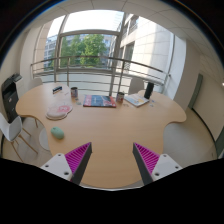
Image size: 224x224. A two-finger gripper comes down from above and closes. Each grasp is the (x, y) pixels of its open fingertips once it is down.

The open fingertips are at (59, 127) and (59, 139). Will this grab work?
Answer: Yes

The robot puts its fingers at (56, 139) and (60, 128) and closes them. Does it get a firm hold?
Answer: Yes

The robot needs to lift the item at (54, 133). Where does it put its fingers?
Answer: [[52, 137], [64, 130]]

